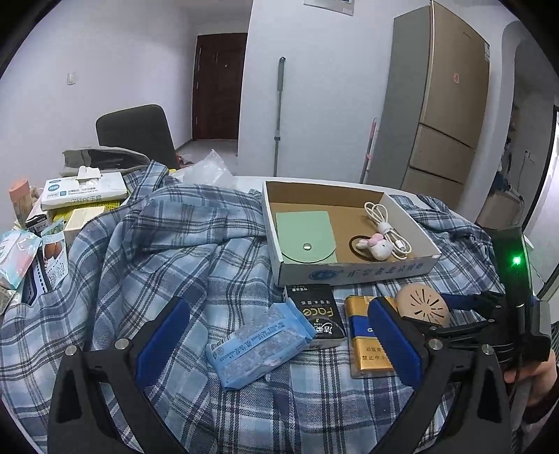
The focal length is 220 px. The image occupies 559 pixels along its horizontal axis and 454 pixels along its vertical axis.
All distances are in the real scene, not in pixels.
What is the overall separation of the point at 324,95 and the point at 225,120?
286.7 cm

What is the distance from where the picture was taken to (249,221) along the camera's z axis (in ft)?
0.944

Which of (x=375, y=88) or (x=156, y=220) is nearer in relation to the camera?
(x=156, y=220)

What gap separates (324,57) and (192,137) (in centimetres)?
331.6

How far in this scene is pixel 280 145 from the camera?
1323mm

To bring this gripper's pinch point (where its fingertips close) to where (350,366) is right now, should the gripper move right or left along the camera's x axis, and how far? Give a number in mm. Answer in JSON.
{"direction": "right", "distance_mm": 63}

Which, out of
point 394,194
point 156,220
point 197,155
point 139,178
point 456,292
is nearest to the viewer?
point 156,220

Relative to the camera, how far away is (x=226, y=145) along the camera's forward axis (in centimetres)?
339.2

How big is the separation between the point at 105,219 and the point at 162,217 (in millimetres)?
77

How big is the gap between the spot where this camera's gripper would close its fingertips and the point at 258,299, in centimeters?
6.8

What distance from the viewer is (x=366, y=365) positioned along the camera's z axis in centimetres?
14.0

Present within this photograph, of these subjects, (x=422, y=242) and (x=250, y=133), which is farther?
(x=250, y=133)

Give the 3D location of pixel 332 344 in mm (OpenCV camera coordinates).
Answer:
(47, 97, 169)

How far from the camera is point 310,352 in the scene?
0.557 feet

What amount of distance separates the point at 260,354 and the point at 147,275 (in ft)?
0.473

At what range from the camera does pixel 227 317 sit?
191mm

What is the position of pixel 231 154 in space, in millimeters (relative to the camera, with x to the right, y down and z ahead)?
(-710, -1209, 2997)

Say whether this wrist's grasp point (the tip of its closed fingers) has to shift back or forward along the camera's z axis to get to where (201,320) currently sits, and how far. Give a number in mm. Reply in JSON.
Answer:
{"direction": "forward", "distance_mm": 38}

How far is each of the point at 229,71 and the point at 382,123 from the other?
121.72 inches

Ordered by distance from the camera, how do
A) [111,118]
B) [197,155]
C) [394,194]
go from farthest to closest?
[197,155] → [111,118] → [394,194]

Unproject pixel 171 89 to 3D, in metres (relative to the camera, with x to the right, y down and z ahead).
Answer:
(-1.558, -2.105, 2.276)

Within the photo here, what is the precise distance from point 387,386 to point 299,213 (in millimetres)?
228

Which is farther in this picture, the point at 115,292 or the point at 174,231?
the point at 174,231

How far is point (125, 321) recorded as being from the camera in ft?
0.502

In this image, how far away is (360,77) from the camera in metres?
1.044

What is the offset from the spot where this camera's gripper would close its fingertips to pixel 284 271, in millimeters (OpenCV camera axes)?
(5, -1, 72)

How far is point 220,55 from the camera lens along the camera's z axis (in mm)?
2646
